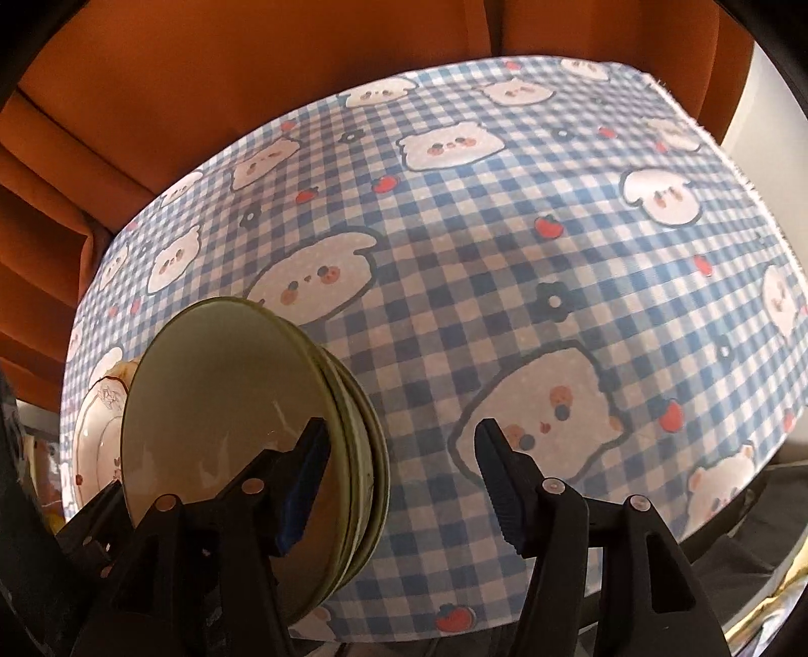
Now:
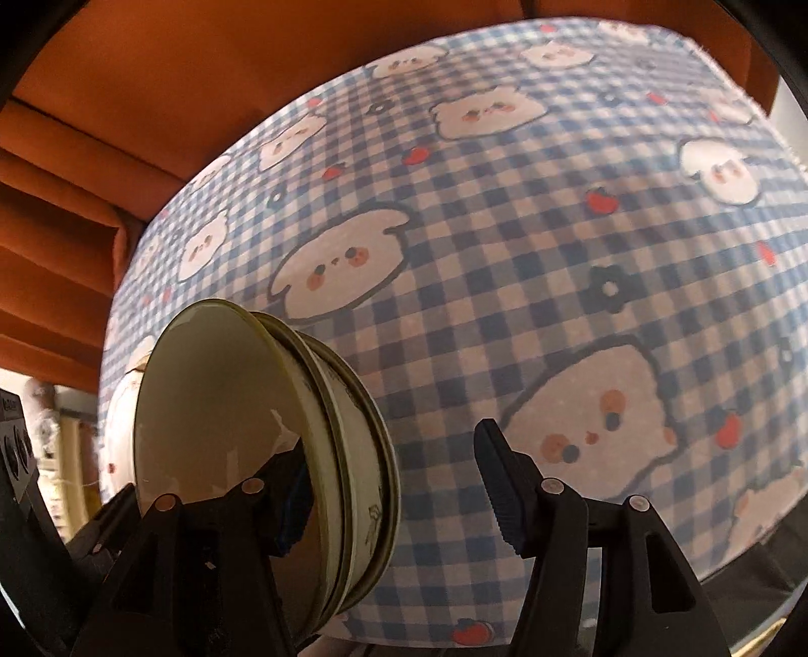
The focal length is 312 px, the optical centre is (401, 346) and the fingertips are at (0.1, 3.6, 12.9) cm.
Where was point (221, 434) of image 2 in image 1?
[214, 435]
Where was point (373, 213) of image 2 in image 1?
[344, 235]
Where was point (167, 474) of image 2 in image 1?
[155, 475]
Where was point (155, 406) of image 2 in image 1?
[147, 406]
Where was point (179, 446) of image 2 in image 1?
[167, 442]
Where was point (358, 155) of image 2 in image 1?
[330, 181]
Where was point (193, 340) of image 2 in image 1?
[194, 337]
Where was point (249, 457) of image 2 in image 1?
[240, 458]
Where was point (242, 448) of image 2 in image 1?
[234, 449]
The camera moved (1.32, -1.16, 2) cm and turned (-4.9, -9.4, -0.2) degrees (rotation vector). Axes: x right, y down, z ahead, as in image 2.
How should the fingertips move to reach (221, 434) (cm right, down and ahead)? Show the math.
In image 1: (214, 435)
Lens distortion: too large to triangulate
Estimated depth ≈ 13.4 cm
Right of the camera ≈ -9.1 cm
Down from the camera ≈ 4.4 cm
From the fingertips = (right, down, depth) - fingertips = (-9.1, 4.4, 13.4) - (0.1, 3.6, 12.9) = (-9.2, 0.8, 0.5) cm
If I closed now, would that point be between the fingertips? no
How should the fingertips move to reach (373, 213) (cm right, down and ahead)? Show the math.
In image 1: (344, 235)
Lens distortion: too large to triangulate
Estimated depth ≈ 21.0 cm
Right of the camera ≈ -2.0 cm
Down from the camera ≈ -9.7 cm
From the fingertips = (right, down, depth) - fingertips = (-2.0, -9.7, 21.0) - (0.1, 3.6, 12.9) = (-2.1, -13.3, 8.1) cm
If I closed now, would that point be between the fingertips? no
